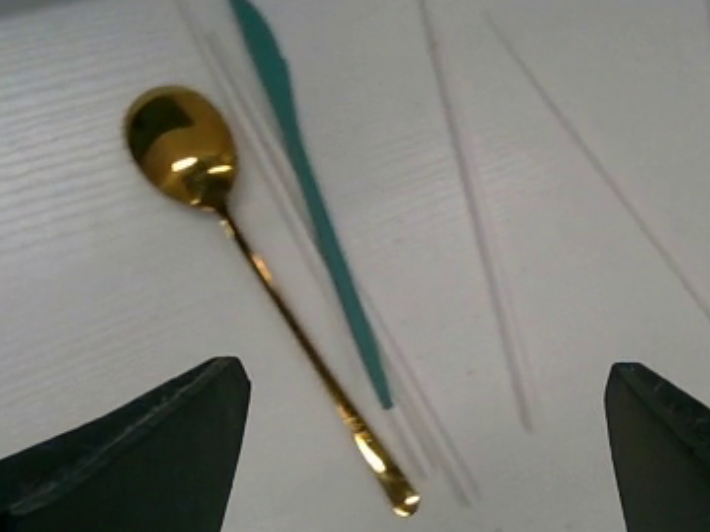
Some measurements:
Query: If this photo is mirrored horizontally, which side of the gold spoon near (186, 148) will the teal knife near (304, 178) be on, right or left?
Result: left
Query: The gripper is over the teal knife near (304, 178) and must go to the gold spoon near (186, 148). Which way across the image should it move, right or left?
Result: left
